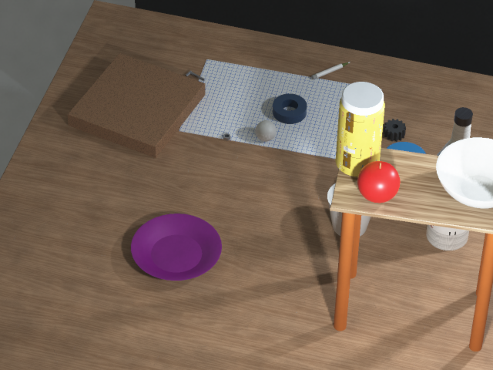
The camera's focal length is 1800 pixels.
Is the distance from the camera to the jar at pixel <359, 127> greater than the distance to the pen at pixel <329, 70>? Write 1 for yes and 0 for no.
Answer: 0
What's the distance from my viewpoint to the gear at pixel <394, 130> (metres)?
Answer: 3.4
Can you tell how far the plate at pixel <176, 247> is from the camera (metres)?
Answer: 3.2
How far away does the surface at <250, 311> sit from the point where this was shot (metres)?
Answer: 3.1
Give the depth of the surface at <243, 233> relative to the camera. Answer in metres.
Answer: 3.2
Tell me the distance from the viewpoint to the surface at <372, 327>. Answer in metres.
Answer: 3.1
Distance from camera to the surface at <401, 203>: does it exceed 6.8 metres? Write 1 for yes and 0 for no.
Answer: 0
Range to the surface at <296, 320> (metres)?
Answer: 3.1
